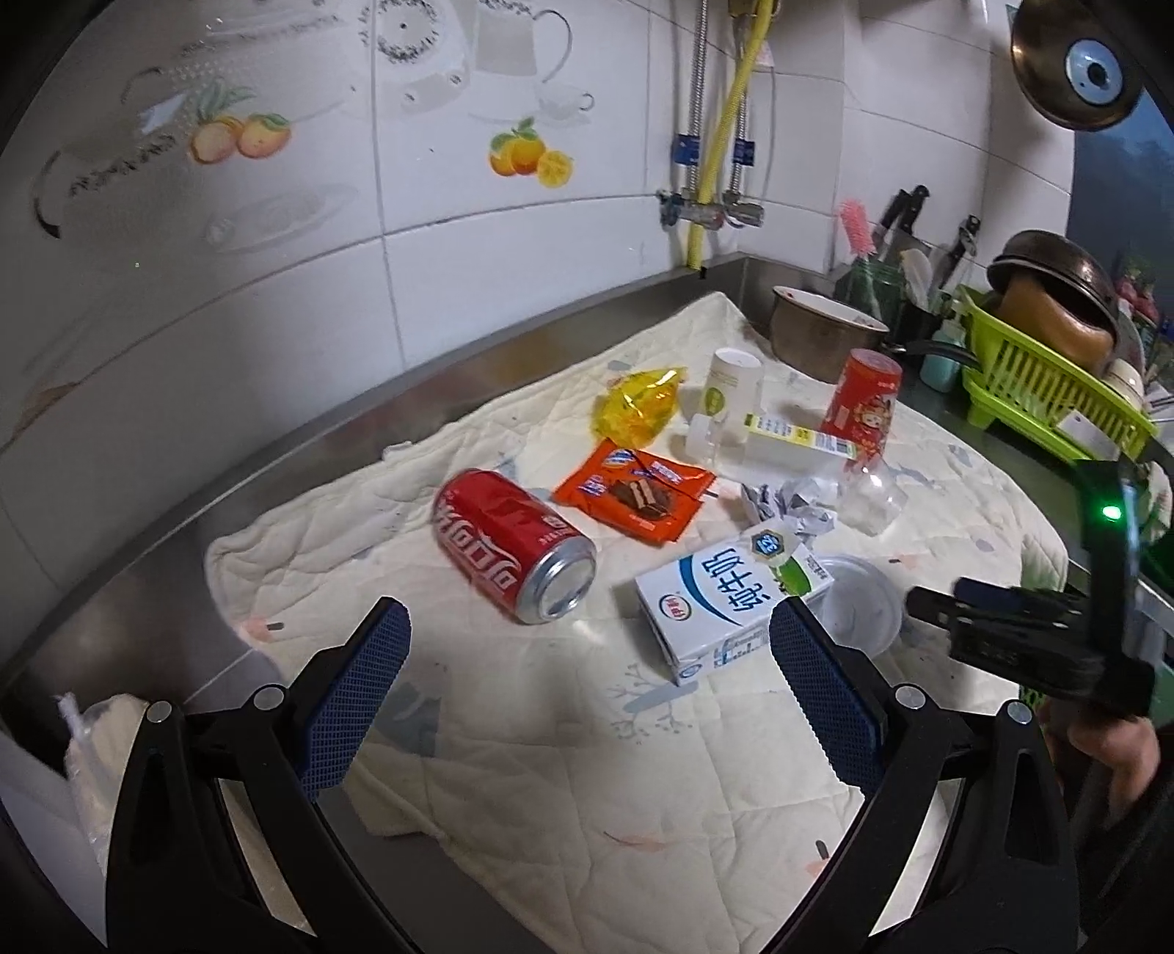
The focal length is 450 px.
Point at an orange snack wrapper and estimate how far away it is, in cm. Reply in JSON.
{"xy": [646, 494], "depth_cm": 35.5}
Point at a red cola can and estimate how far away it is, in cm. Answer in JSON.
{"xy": [515, 548], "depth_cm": 25.9}
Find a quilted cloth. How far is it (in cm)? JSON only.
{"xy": [625, 809], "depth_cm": 19.1}
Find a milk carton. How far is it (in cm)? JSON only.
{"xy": [706, 604], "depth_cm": 24.7}
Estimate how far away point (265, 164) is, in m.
0.164
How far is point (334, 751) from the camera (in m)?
0.066
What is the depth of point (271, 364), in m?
0.232
